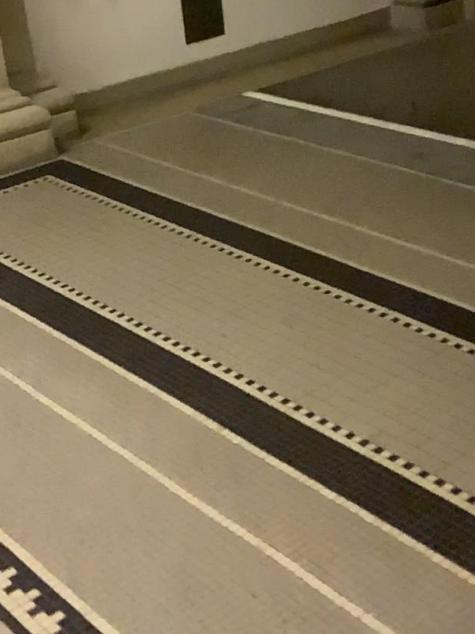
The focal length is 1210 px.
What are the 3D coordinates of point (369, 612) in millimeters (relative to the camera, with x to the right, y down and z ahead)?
(206, 456, 1948)

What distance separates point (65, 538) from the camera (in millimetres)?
2226

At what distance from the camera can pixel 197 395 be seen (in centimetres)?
264

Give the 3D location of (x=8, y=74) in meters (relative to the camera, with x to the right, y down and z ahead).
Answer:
(-0.84, -0.89, 4.39)

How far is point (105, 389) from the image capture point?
2.71m

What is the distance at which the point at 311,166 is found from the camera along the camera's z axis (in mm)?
3907

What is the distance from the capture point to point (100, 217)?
3671 mm

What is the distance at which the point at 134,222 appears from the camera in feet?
11.8

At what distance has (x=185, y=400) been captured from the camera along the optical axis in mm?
2627

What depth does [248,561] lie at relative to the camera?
2.11 m

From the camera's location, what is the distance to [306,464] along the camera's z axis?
7.72ft

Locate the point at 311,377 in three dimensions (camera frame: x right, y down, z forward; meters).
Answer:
(0.16, 0.13, 2.64)
